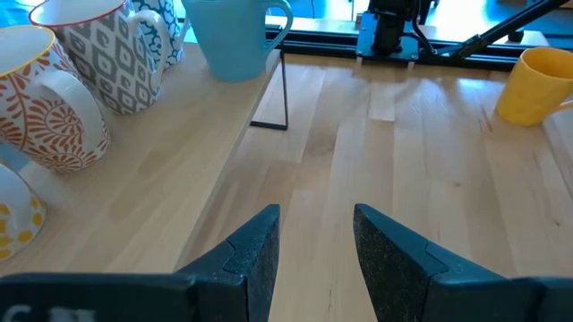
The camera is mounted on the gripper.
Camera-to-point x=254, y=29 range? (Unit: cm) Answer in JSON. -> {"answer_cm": 30.9}
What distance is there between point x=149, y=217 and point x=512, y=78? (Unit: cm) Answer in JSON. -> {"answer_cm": 55.6}
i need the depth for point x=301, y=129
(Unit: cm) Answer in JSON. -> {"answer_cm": 50.4}
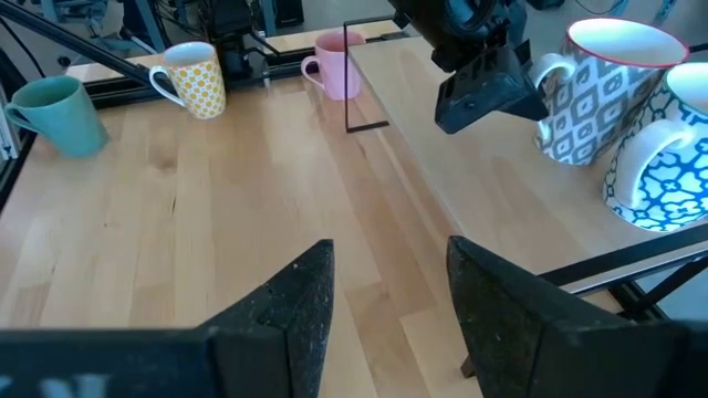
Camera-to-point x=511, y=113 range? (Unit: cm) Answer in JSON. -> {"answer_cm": 28.8}
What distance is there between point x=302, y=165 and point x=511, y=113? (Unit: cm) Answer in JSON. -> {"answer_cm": 33.8}
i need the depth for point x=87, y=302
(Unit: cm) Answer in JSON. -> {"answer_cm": 40.7}
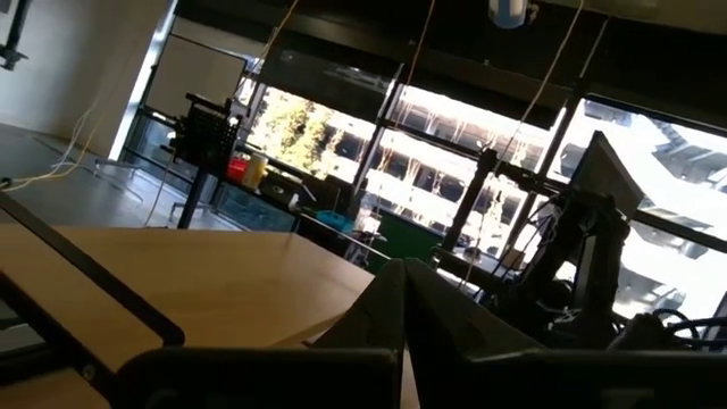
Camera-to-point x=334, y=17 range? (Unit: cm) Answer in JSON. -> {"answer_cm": 340.3}
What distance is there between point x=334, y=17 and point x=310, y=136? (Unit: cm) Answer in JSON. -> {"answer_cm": 112.4}
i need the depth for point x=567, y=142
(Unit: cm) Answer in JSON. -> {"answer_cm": 290.5}
